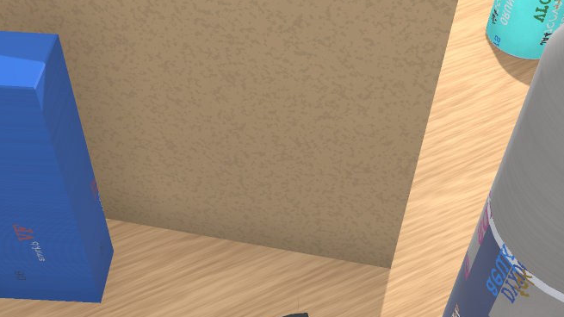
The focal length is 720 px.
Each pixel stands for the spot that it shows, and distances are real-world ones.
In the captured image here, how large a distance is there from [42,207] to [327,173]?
155 millimetres

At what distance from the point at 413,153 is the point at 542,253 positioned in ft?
0.40

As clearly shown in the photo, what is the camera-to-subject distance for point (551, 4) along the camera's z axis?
0.56 metres

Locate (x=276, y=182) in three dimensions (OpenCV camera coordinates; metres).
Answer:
(-0.003, 0.014, 0.425)

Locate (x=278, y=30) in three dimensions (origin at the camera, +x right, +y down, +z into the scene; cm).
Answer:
(-0.2, -6.1, 34.0)

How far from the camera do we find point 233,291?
454 millimetres

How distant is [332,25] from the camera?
33.1cm

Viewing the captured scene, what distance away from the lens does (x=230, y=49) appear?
13.97 inches

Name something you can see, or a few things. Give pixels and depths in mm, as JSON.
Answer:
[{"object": "box", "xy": [5, 169], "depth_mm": 353}]

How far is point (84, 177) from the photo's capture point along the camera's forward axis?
394 mm

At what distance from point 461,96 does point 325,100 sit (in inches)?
9.64

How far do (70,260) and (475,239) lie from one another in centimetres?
22.6

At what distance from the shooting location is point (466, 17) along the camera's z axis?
64.8 cm

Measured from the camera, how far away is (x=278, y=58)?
353 mm

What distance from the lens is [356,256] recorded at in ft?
1.52
